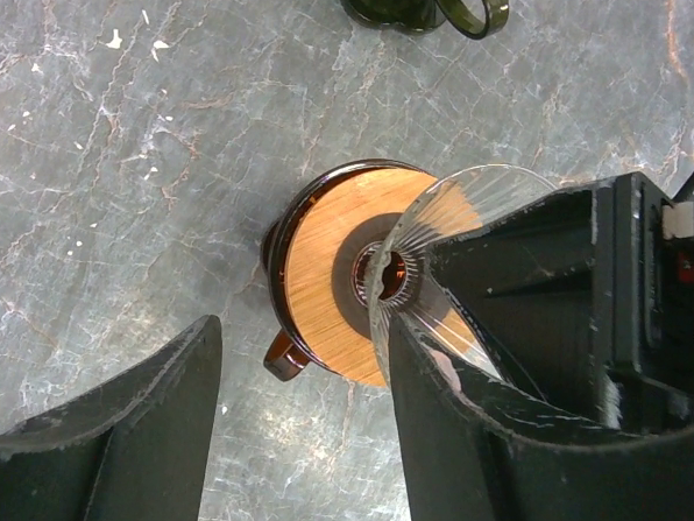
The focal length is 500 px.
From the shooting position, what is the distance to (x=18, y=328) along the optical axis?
0.27 metres

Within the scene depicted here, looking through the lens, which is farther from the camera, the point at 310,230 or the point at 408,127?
the point at 408,127

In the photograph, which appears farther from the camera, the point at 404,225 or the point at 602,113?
the point at 602,113

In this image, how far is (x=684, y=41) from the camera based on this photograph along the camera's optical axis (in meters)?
0.38

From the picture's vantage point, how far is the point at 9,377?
275mm

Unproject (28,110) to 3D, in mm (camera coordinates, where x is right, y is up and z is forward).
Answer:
(-179, 85, 269)

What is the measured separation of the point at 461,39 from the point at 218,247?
0.686ft

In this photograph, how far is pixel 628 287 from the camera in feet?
0.40

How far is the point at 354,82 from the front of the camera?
0.32m

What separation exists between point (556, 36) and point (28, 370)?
15.77 inches

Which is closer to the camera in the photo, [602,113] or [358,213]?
[358,213]

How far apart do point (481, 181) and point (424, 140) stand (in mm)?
124

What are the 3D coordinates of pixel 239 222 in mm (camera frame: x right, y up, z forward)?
(-66, 24, 305)

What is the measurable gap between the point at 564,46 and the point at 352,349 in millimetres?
271

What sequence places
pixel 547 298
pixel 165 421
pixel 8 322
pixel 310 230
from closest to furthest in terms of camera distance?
pixel 165 421 → pixel 547 298 → pixel 310 230 → pixel 8 322

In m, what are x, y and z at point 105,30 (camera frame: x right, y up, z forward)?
(-0.139, 0.131, 0.277)

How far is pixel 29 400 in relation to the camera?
0.913ft

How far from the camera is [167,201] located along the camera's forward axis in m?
0.29

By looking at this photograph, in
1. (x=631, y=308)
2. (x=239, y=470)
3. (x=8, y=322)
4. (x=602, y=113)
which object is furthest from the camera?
(x=602, y=113)

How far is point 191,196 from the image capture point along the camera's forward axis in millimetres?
296

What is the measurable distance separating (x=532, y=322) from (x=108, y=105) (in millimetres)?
254

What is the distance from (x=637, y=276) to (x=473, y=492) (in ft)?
0.25

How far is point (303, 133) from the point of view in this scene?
312 mm
